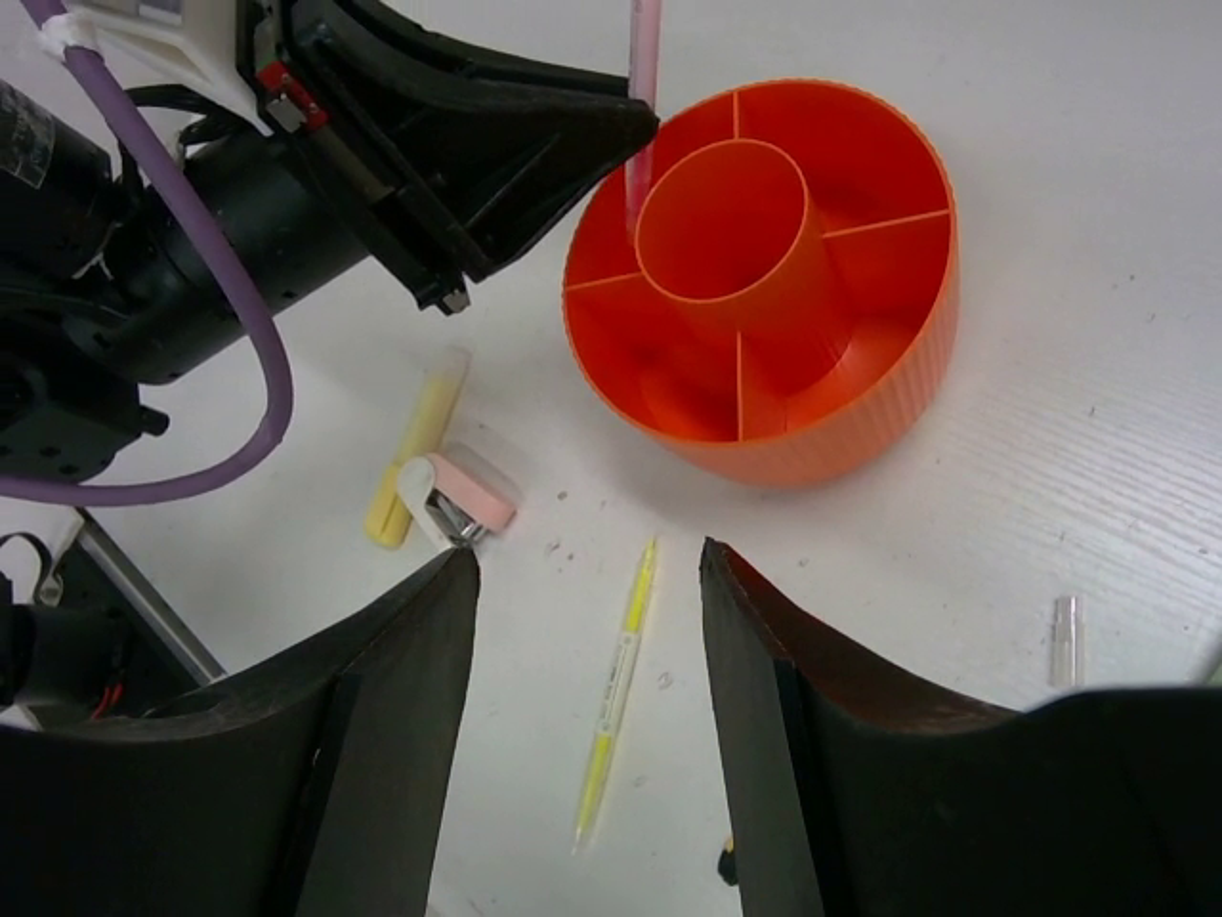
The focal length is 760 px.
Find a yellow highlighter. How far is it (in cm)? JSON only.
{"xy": [631, 640], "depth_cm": 35.5}
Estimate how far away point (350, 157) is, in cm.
21.9
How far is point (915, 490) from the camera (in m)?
0.322
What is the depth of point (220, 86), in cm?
19.4
